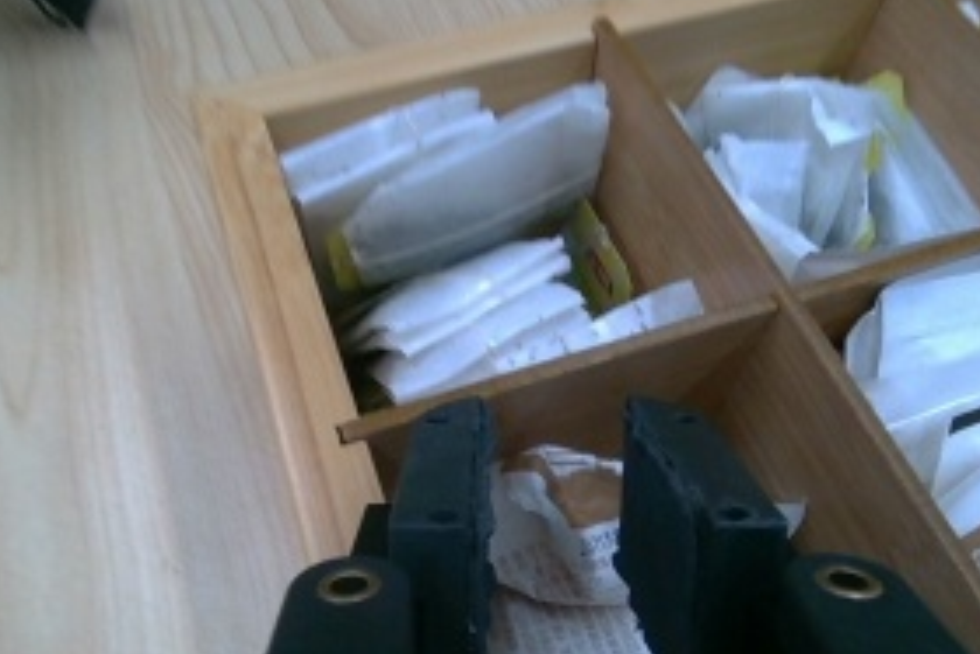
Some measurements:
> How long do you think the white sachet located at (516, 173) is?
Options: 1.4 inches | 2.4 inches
2.4 inches
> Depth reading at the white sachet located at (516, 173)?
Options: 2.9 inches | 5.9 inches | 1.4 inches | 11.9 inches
5.9 inches
